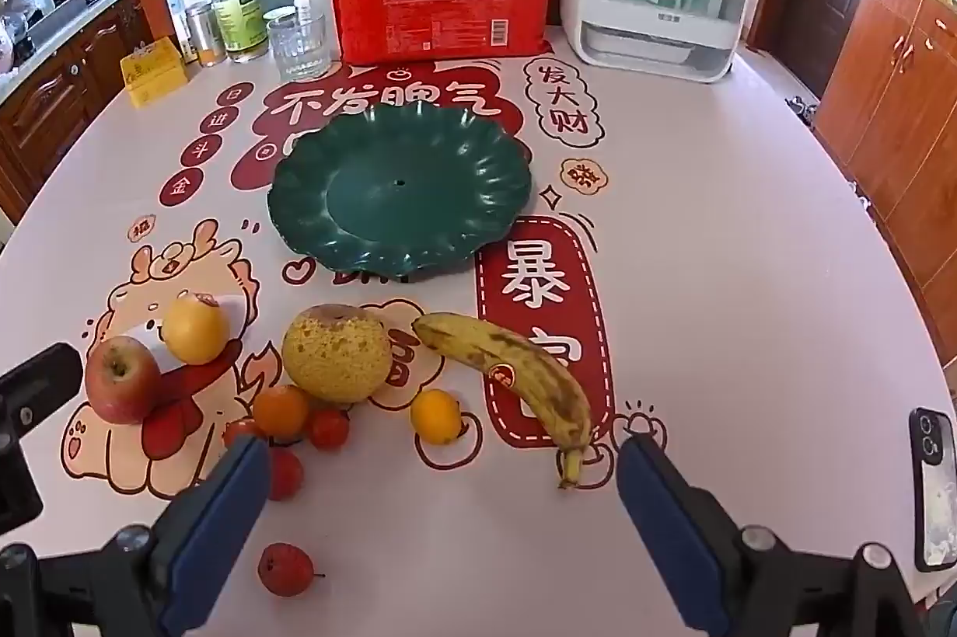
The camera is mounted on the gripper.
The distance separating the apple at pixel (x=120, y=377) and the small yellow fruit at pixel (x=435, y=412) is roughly 22.5 cm.
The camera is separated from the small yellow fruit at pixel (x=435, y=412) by 28.8 cm.
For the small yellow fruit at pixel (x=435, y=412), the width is 3.1 cm.
